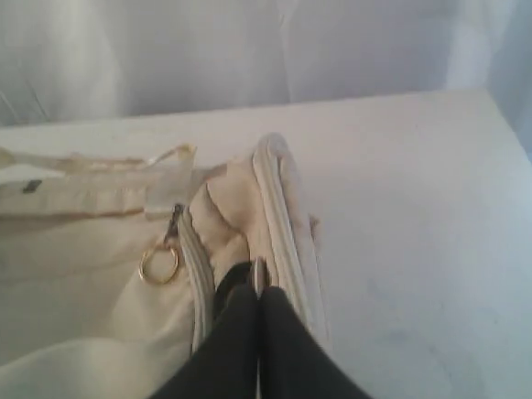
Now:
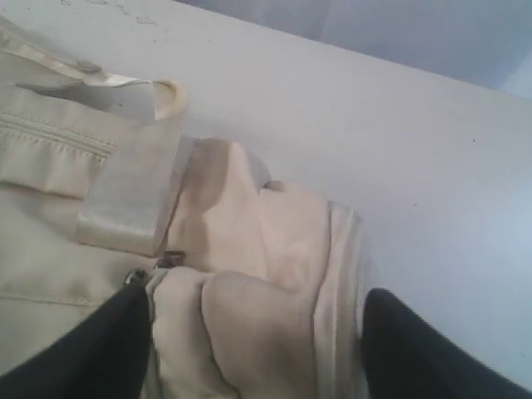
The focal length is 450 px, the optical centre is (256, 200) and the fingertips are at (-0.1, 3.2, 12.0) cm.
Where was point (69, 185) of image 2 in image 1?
[136, 204]
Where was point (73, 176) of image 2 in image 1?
[138, 199]
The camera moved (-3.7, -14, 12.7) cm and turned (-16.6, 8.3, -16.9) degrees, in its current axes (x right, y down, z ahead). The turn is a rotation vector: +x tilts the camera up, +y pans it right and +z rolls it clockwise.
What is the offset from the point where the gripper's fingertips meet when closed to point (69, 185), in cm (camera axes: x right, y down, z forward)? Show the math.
Same point in image 1: (136, 204)
Lens distortion: small
Without the rotation = (136, 204) rotated by (16.6, -8.3, 16.9) degrees = (80, 18)
Parallax in y = 18 - 185 = -167 px
Pixels from centre = 18 - 200 = -182 px
Depth = (focal length * move down - pixels from centre * move ahead) / parallax = (450 * (-14) - (-182) * 12.7) / (-167) = (-6300 - (-2311.4)) / (-167) = -3988.6 / (-167) = 23.9 cm
Right of the camera = (x - centre x) * depth / focal length = (69 - 256) * 23.9 / 450 = -9.9 cm
Down from the camera = (y - centre y) * depth / focal length = (185 - 200) * 23.9 / 450 = -0.8 cm
Offset = (right, down, depth) - fingertips = (-9.9, -0.8, 23.9) - (-0.1, 3.2, 12.0) = (-9.8, -4.0, 11.9) cm
Between the fingers? no
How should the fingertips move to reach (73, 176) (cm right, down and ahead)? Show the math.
Same point in image 1: (138, 199)
Lens distortion: small
Without the rotation = (138, 199) rotated by (16.6, -8.3, 16.9) degrees = (83, 13)
Parallax in y = 13 - 176 = -163 px
Pixels from centre = 13 - 200 = -187 px
Depth = (focal length * move down - pixels from centre * move ahead) / parallax = (450 * (-14) - (-187) * 12.7) / (-163) = (-6300 - (-2374.9)) / (-163) = -3925.1 / (-163) = 24.1 cm
Right of the camera = (x - centre x) * depth / focal length = (73 - 256) * 24.1 / 450 = -9.8 cm
Down from the camera = (y - centre y) * depth / focal length = (176 - 200) * 24.1 / 450 = -1.3 cm
Offset = (right, down, depth) - fingertips = (-9.8, -1.3, 24.1) - (-0.1, 3.2, 12.0) = (-9.7, -4.5, 12.1) cm
Between the fingers? no
